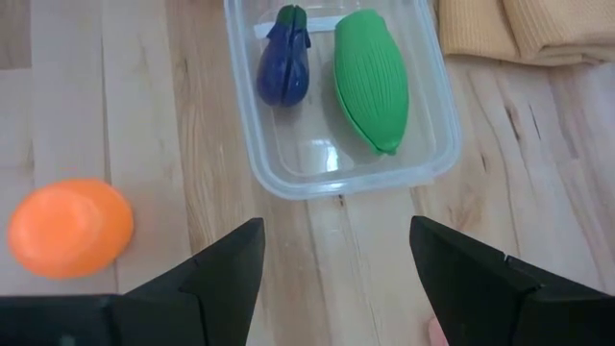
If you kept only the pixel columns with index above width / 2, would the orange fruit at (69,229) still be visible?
no
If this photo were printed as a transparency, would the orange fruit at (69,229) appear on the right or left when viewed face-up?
left
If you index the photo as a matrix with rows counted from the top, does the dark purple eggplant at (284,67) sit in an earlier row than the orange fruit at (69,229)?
yes
